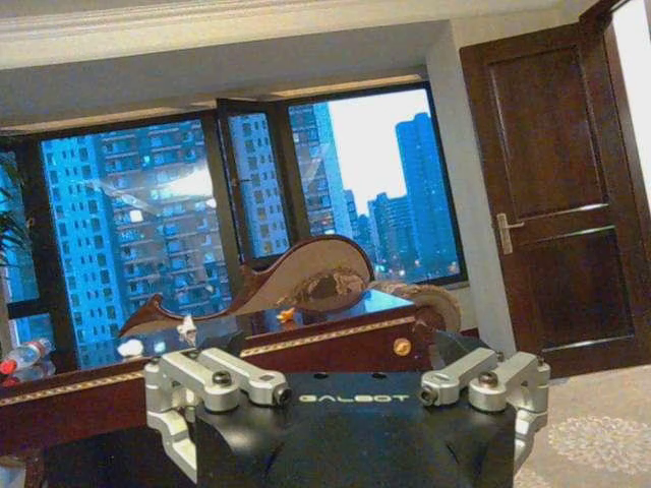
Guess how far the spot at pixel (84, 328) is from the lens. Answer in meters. about 3.040 m
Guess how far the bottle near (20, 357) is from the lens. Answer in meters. about 1.006 m
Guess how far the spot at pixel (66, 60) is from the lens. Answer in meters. about 2.089 m
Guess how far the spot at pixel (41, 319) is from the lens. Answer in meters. about 2.985 m
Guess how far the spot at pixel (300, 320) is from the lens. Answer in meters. about 1.005 m
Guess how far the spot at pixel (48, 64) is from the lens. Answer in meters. about 2.085 m
